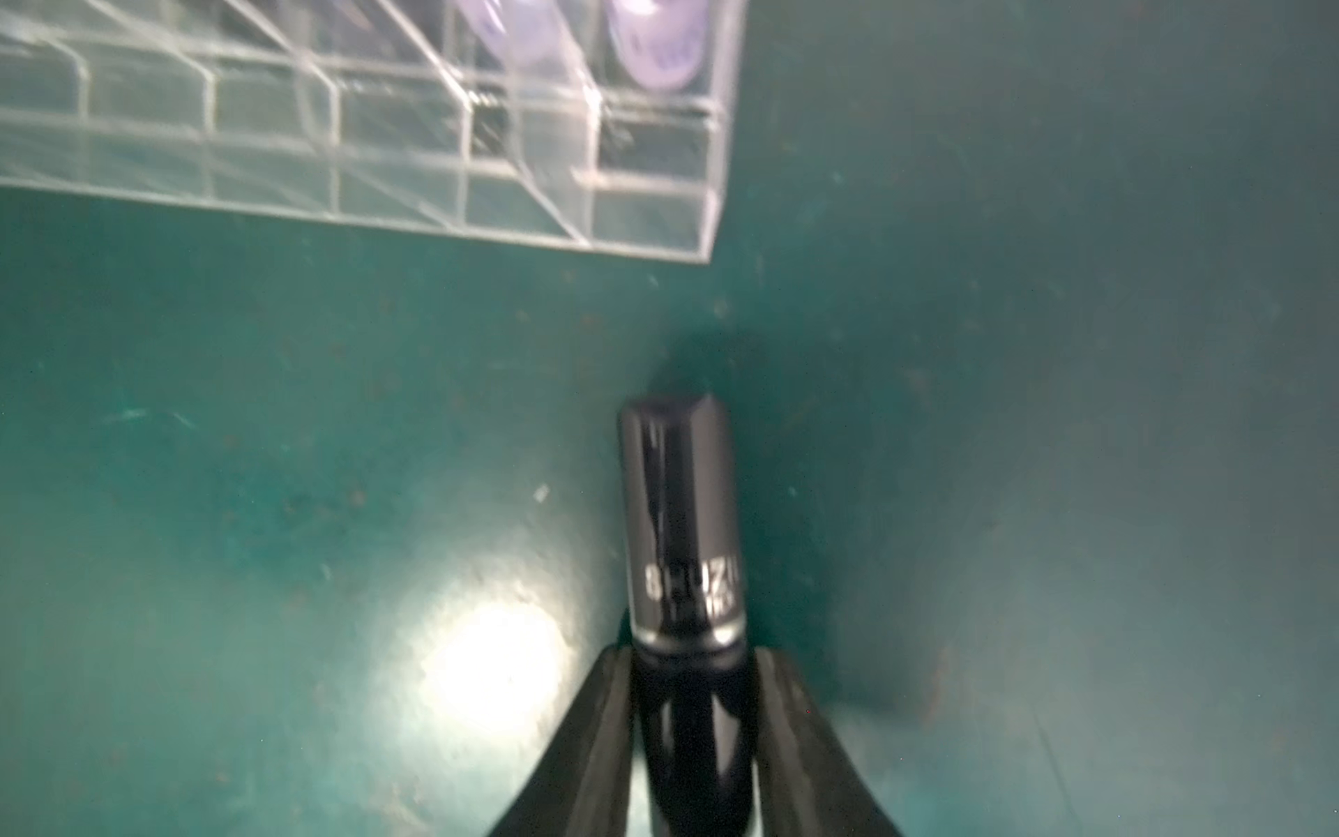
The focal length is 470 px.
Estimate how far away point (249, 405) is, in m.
0.096
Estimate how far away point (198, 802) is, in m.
0.102
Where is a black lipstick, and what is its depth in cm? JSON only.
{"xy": [704, 612], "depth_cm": 7.6}
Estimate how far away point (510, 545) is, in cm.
9.7
